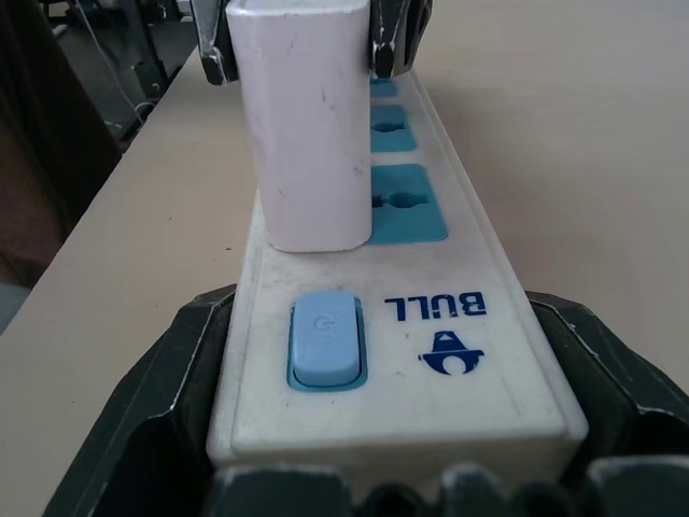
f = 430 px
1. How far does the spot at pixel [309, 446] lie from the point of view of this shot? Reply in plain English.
The picture puts the spot at pixel [309, 446] at a depth of 2.4 in.
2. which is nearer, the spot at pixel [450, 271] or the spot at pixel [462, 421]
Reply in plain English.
Weighing the spot at pixel [450, 271] against the spot at pixel [462, 421] for camera distance, the nearer is the spot at pixel [462, 421].
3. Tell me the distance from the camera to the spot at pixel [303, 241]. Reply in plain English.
The picture puts the spot at pixel [303, 241] at a depth of 3.5 in.
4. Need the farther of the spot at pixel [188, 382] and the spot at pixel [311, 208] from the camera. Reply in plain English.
Given the spot at pixel [188, 382] and the spot at pixel [311, 208], the farther one from the lens is the spot at pixel [311, 208].
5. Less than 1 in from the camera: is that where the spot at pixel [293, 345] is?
no
